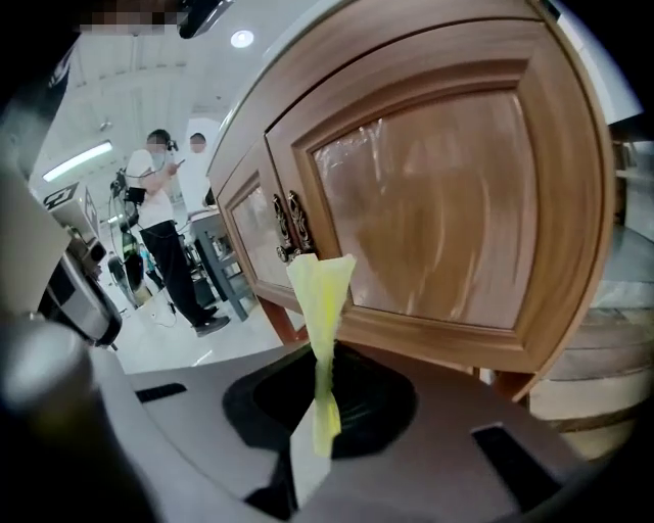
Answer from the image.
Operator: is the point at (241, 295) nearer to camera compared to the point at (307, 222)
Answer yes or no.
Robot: No
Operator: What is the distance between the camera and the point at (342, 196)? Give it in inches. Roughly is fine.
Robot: The depth is 5 inches.
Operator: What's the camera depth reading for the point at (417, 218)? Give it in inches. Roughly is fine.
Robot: About 4 inches from the camera.
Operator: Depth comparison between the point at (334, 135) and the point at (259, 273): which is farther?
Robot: The point at (259, 273) sits farther back.
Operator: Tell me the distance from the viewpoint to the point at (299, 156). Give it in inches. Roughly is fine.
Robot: The depth is 5 inches.
